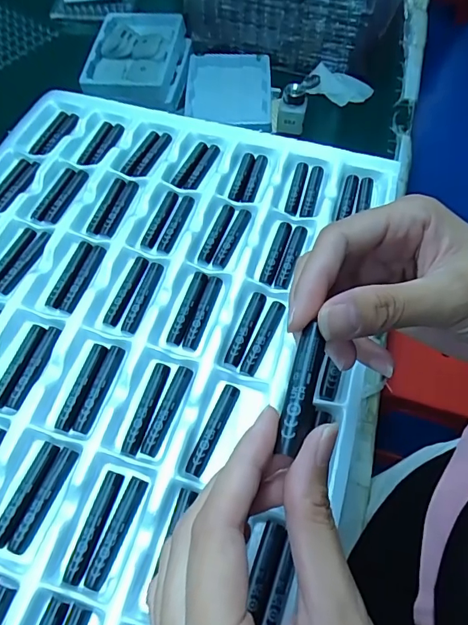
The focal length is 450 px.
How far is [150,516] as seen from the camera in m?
0.232

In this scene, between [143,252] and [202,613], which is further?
[143,252]

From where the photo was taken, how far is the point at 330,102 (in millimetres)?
931

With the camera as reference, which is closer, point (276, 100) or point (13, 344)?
point (13, 344)

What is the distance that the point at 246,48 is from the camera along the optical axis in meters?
0.977

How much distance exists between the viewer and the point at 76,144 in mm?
381

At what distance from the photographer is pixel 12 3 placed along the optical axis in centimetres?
105.3

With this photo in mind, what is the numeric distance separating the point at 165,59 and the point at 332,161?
0.691 m

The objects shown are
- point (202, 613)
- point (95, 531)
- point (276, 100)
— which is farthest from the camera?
point (276, 100)

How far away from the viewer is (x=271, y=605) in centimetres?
21.7

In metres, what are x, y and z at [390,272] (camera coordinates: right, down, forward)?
(0.079, -0.020, 0.224)

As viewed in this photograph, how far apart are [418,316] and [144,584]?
0.186 m

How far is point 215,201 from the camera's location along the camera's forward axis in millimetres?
343

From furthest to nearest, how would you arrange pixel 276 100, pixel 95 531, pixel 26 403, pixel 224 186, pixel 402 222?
pixel 276 100
pixel 224 186
pixel 26 403
pixel 95 531
pixel 402 222

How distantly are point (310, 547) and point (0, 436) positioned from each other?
0.633 ft

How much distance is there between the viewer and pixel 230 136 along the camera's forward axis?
0.380 m

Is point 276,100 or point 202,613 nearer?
point 202,613

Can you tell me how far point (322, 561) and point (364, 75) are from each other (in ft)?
3.310

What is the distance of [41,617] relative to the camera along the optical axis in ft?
0.701

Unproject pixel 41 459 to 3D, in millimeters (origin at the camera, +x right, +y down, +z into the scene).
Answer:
(-107, 82, 249)

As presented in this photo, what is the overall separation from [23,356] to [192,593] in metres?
0.200

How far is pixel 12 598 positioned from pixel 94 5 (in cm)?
122.5

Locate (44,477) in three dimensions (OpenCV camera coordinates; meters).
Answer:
(-0.103, 0.090, 0.244)
